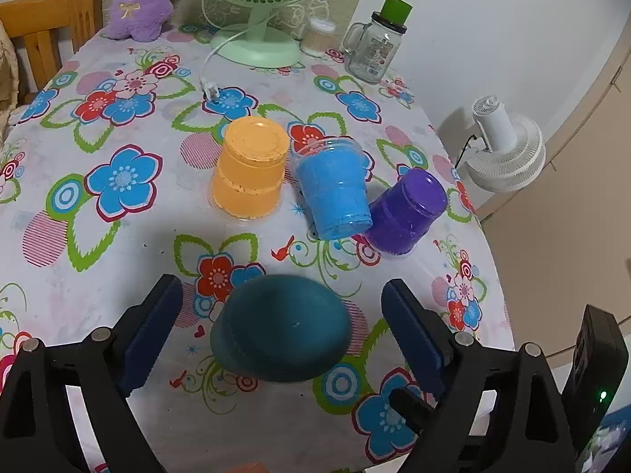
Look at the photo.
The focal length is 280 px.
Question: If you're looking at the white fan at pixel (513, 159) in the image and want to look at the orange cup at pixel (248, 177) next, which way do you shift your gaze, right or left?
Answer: left

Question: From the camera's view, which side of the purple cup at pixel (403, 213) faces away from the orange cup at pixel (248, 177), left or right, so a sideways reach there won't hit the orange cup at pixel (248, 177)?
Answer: right

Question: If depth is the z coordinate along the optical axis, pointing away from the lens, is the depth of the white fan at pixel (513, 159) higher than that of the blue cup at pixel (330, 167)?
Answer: yes

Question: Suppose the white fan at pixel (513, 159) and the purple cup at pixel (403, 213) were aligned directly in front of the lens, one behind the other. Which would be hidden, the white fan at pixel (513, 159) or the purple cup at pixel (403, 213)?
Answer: the white fan

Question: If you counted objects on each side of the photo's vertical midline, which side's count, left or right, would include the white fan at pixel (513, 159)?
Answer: right

